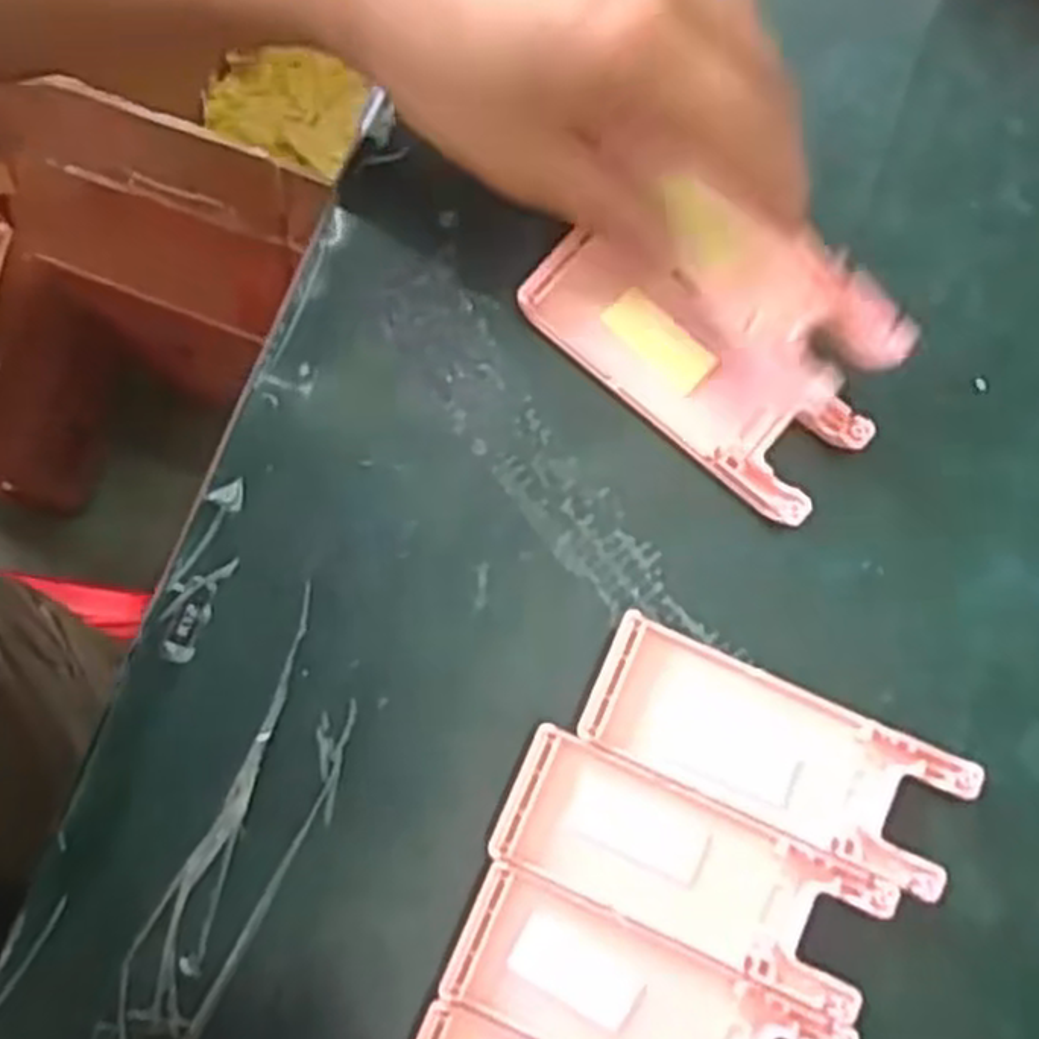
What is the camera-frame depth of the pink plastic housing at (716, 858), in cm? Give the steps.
Opposite edges: (493, 830), (862, 1003)
Physical span across the view ≈ 11.2 cm
Span in the image = sqrt((862 - 493)^2 + (1003 - 830)^2) = 408 px
Focal length ≈ 1070 px
Distance from the camera = focal length * physical span / span in the image = 1070 * 11.2 / 408 = 29.4 cm
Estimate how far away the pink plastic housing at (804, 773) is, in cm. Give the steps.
Opposite edges: (584, 705), (945, 870)
Physical span across the view ≈ 11.1 cm
Span in the image = sqrt((945 - 584)^2 + (870 - 705)^2) = 397 px
Distance from the camera = focal length * physical span / span in the image = 1070 * 11.1 / 397 = 29.9 cm
